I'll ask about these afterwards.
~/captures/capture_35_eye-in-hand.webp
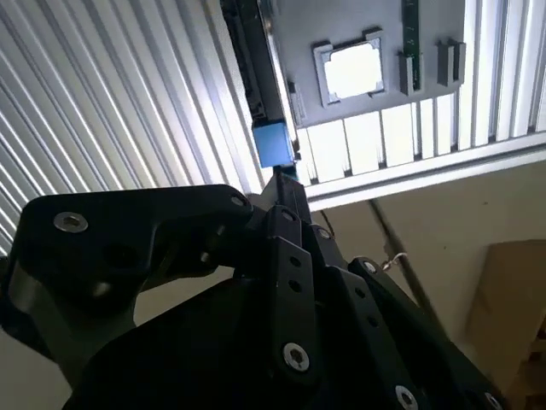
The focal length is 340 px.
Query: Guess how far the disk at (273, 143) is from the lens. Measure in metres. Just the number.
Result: 0.20
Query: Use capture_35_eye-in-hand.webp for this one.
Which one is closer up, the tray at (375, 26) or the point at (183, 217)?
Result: point at (183, 217)
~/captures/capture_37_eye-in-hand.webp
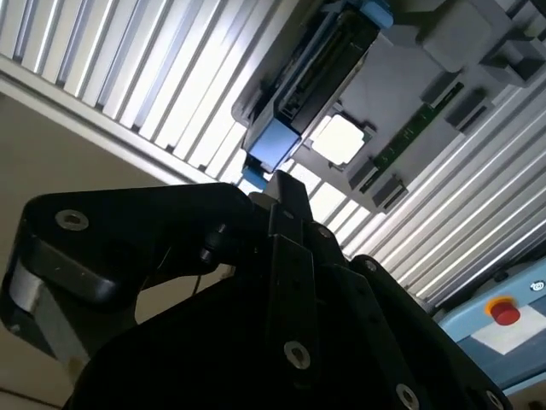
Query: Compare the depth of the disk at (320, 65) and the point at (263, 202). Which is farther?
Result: disk at (320, 65)
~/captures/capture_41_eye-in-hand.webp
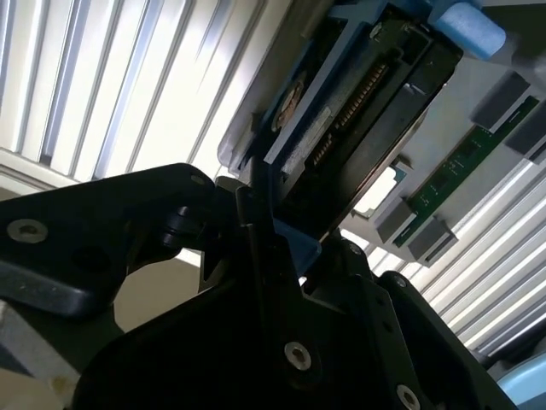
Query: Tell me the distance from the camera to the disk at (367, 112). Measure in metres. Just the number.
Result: 0.12
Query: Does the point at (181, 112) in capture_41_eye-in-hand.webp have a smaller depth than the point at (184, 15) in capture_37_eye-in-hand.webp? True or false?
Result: True.
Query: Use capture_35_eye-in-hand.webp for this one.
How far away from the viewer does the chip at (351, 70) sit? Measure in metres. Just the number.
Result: 0.31
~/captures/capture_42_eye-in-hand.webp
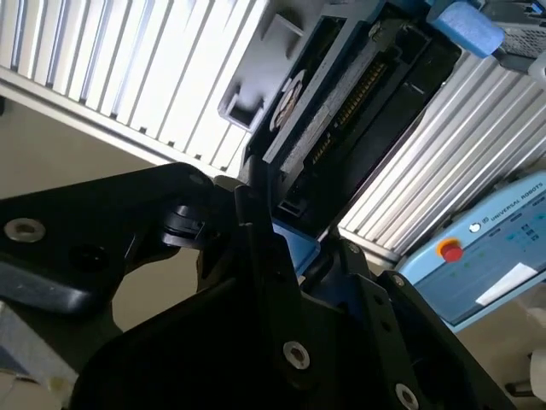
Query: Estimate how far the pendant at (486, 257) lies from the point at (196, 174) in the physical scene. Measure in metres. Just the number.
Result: 0.59
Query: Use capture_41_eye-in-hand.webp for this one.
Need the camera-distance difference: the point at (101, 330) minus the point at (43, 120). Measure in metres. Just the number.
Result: -0.18
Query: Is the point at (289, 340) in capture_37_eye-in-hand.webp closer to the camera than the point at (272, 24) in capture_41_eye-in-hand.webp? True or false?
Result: True.
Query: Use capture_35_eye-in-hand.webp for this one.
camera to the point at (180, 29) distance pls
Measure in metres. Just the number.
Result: 0.31
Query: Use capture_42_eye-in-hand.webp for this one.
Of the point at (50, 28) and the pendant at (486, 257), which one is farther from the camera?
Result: pendant at (486, 257)
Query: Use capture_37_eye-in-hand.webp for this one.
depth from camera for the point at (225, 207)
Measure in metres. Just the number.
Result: 0.11
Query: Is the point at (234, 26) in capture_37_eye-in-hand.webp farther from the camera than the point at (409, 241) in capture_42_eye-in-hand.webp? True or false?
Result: False.
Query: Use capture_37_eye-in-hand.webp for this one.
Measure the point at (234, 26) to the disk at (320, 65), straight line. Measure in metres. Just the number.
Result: 0.16
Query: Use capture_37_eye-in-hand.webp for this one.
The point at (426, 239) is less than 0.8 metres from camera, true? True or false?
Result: True.
